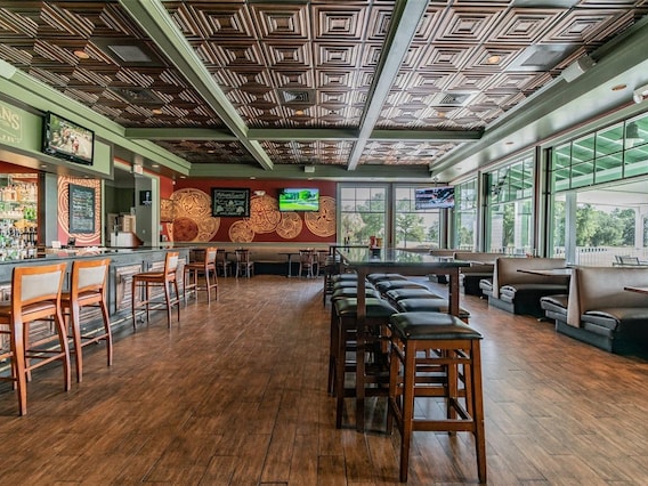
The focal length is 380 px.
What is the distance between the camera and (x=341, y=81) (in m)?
5.43

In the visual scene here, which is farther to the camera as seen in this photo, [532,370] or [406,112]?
[406,112]

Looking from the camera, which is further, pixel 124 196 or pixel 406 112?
pixel 124 196

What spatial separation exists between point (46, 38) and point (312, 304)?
16.8 ft

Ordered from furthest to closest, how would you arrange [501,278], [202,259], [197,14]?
[202,259], [501,278], [197,14]

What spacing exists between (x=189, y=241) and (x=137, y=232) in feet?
7.09

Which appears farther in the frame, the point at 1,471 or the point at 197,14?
the point at 197,14

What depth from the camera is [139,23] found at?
3.71 m

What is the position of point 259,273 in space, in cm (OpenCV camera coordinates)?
(-207, 97, 1219)

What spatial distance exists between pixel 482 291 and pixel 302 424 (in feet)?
21.3

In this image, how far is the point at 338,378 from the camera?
7.93ft

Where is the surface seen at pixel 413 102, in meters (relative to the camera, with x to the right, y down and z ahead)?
(1.47, -2.32, 6.27)

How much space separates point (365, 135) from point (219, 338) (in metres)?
4.90

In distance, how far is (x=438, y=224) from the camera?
13.0 m

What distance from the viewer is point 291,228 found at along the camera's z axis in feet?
41.0

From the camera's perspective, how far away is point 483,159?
8.96 m

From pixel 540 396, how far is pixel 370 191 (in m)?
10.4

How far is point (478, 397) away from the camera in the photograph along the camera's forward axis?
6.16 feet

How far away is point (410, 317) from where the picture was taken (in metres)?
2.03

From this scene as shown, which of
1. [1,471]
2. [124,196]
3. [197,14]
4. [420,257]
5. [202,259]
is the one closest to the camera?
[1,471]

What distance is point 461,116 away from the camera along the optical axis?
706 centimetres

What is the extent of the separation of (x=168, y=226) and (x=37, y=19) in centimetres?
829

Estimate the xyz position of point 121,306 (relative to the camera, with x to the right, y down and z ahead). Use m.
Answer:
(-2.66, 0.83, 5.01)
